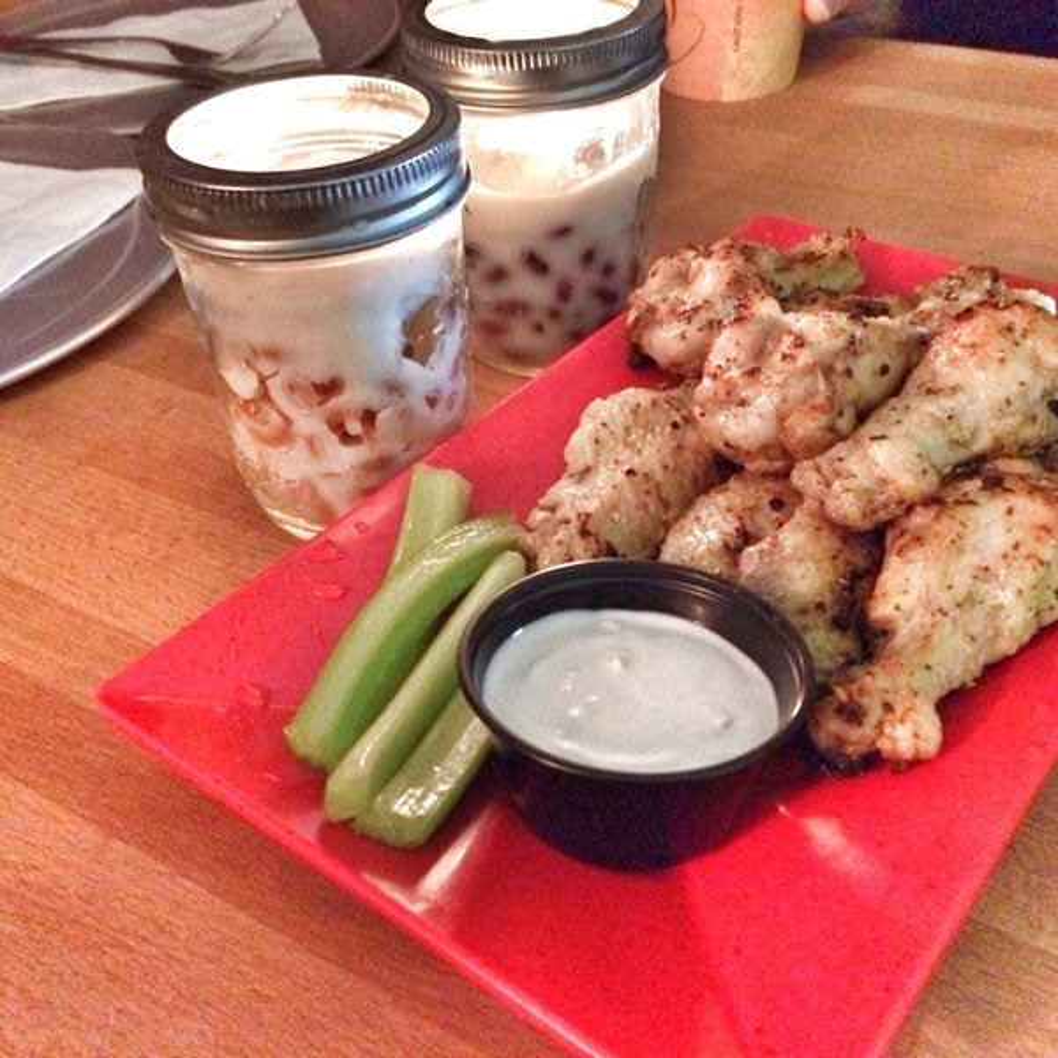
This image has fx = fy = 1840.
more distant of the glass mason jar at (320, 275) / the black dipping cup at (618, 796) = The glass mason jar
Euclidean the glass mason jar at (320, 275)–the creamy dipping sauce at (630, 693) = 12.2 cm
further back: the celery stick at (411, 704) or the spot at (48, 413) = The spot at (48, 413)
